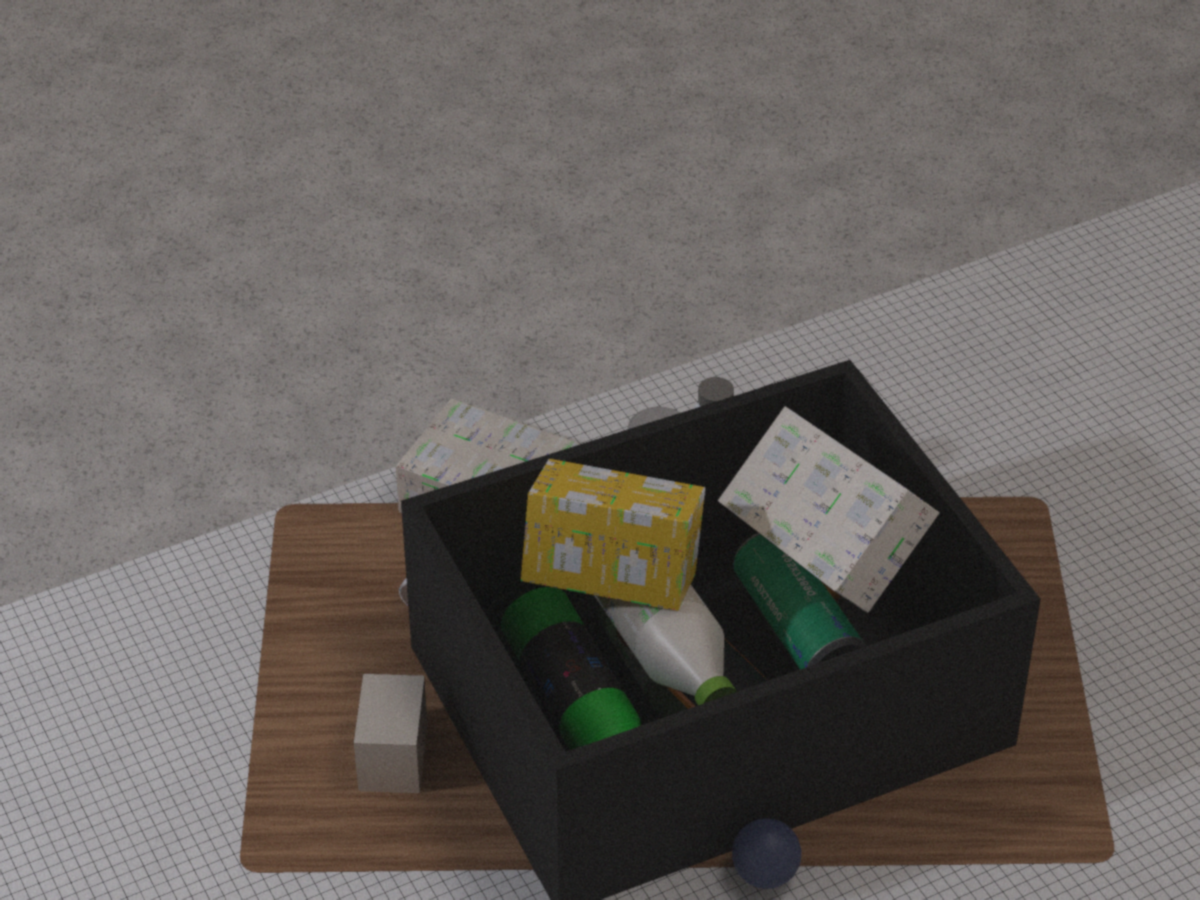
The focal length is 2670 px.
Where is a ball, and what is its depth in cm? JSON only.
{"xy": [766, 853], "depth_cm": 199.2}
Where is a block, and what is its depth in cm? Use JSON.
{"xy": [391, 733], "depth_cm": 206.3}
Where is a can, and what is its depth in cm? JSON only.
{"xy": [794, 603], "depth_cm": 209.6}
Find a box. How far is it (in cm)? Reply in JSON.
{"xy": [828, 509], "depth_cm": 204.1}
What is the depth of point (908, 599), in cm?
221.3
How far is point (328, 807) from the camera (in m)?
2.084
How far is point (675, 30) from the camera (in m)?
4.019
